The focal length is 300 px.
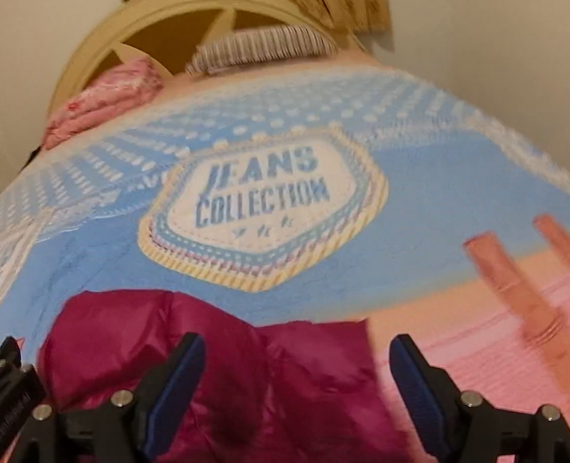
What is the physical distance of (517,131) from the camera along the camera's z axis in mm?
1121

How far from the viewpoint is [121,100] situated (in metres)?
1.026

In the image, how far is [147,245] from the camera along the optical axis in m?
0.345

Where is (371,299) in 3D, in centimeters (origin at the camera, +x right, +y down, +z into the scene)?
(7.5, 5.8, 25.0)

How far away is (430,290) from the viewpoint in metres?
0.245

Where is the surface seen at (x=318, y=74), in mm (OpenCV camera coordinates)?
(104, -521, 899)

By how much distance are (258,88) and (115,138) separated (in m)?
0.444

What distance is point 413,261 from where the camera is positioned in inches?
10.75

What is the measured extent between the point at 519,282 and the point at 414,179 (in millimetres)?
195

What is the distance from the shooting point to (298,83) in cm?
82.1

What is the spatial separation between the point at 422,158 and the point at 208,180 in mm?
321

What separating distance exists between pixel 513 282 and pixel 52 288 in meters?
0.544

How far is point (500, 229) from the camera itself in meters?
0.284

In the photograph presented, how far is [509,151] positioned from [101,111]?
1.328 metres

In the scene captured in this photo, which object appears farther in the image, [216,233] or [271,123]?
[271,123]

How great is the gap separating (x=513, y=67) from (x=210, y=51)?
140.3 centimetres

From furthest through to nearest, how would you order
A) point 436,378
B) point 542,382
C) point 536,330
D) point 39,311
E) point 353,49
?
point 353,49 > point 39,311 > point 536,330 > point 542,382 > point 436,378

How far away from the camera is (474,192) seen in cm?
34.1

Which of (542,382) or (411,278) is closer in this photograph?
(542,382)

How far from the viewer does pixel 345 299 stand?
0.831 feet

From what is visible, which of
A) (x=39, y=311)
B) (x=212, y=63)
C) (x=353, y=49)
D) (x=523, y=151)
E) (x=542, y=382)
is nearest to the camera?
(x=542, y=382)

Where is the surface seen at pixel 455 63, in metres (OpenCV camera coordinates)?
(1.018, -1.064, 1.434)

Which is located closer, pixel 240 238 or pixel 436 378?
pixel 436 378
